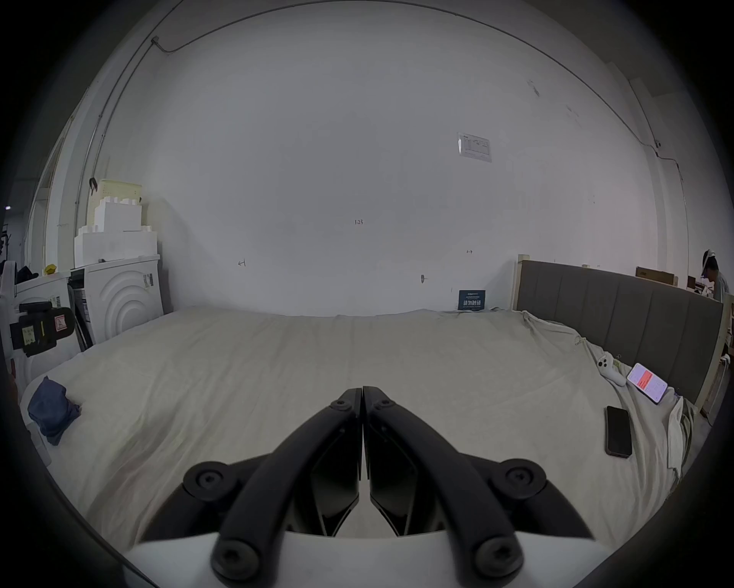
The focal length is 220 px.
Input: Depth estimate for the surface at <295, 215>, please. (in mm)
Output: Depth: 1019 mm.
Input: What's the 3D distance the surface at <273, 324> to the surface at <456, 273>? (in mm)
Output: About 956 mm, straight-line.
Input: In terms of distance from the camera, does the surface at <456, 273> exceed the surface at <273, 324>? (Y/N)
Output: Y.
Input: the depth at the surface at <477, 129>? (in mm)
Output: 956 mm, roughly.
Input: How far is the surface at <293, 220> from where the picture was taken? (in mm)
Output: 1024 mm.
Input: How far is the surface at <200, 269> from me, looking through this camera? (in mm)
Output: 1039 mm or so.
